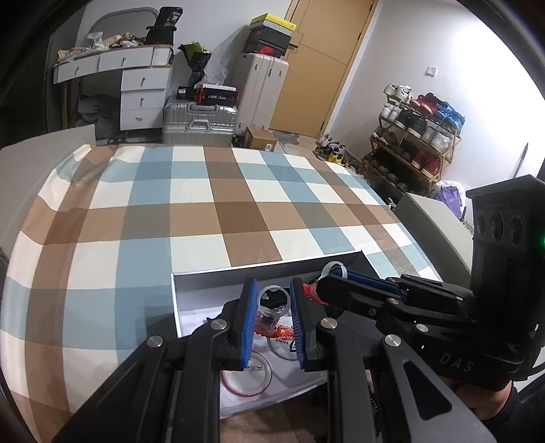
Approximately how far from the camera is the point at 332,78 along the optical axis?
1.75m

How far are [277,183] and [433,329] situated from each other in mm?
343

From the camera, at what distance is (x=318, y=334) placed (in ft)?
0.25

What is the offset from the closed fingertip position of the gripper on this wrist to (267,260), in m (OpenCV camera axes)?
(-0.006, -0.003, 0.114)

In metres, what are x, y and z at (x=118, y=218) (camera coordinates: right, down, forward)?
(-0.196, -0.018, 0.214)

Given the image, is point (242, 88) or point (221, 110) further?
point (242, 88)

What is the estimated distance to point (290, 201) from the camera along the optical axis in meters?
0.35

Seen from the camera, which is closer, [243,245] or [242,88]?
[243,245]

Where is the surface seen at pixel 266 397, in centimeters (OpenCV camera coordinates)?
(-0.6, 13.4, 13.3)

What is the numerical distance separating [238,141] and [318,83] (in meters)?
1.19

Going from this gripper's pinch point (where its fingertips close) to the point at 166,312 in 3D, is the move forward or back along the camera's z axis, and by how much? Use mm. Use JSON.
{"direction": "forward", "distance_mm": 33}

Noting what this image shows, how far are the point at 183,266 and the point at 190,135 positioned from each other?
46.84 inches

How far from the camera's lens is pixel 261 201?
0.32 m

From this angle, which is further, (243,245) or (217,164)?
(217,164)

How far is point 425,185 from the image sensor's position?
3.872 ft

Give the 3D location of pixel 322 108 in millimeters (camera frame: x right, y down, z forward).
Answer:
(561, -1403, 2021)

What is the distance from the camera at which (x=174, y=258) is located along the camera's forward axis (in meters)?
0.21

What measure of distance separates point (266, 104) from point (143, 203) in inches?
56.74

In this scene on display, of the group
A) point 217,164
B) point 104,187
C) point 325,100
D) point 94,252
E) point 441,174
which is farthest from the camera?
point 325,100

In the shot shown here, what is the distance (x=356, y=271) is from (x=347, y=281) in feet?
0.34

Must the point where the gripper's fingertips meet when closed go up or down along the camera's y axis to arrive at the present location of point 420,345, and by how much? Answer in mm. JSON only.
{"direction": "down", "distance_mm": 19}

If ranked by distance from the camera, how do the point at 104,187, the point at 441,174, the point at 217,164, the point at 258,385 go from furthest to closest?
1. the point at 441,174
2. the point at 217,164
3. the point at 104,187
4. the point at 258,385

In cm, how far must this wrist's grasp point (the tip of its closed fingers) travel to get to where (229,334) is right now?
5.8

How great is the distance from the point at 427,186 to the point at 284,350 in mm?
1524

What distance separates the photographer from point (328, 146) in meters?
1.85

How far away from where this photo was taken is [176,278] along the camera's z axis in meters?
0.13

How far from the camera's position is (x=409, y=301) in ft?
0.41
